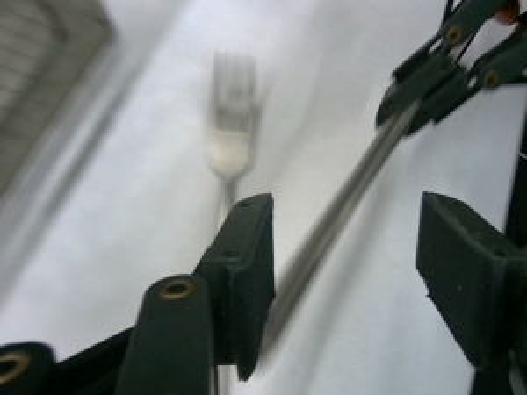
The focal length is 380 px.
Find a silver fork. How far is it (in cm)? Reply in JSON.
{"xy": [229, 139], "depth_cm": 20.6}
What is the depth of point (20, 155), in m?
0.176
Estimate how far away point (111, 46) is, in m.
0.209
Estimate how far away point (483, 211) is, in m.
0.219
